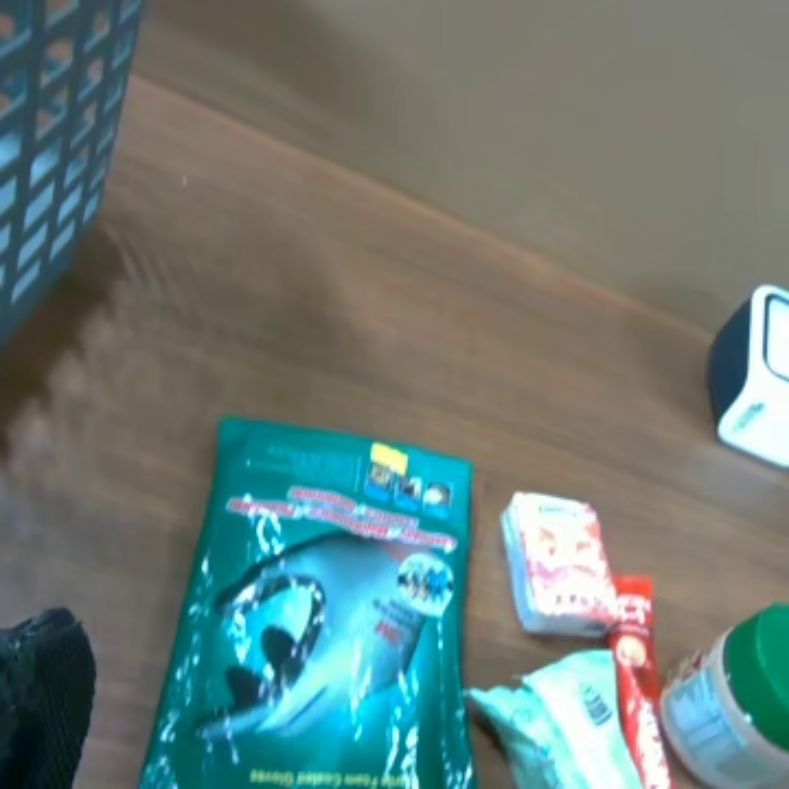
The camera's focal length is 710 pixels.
Distance from the fingertips to the jar: 271 mm.
The gripper is lined up with the green glove pack at [312, 680] once it moves 75 mm to the left and 166 mm down.
From the fingertips, the distance to the pale green packet at [551, 715] comes to 245 mm.
In the pointing direction, the distance still to close between the jaws and the green glove pack at [312, 680] is 144 mm.
